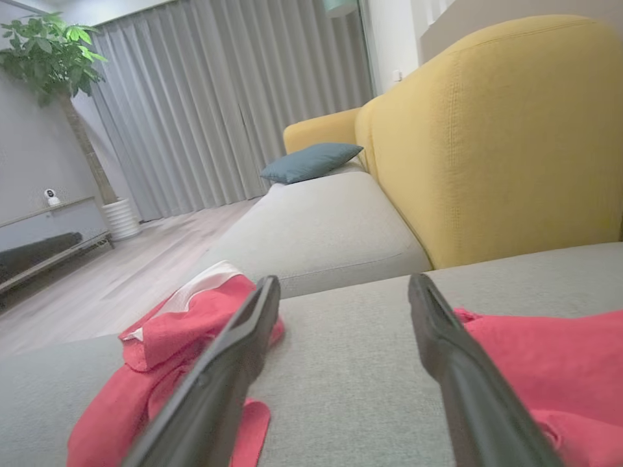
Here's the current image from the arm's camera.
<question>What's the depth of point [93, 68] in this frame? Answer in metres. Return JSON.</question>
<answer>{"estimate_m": 3.26}</answer>
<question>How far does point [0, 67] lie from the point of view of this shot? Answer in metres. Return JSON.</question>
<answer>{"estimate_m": 2.71}</answer>
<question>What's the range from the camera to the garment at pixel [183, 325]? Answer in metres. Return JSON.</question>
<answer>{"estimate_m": 0.29}</answer>
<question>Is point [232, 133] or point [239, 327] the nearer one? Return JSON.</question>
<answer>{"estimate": "point [239, 327]"}</answer>
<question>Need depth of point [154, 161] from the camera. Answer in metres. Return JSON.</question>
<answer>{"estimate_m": 3.87}</answer>
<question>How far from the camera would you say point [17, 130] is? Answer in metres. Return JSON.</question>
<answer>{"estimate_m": 2.77}</answer>
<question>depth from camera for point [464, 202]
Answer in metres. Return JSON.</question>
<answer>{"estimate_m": 0.50}</answer>
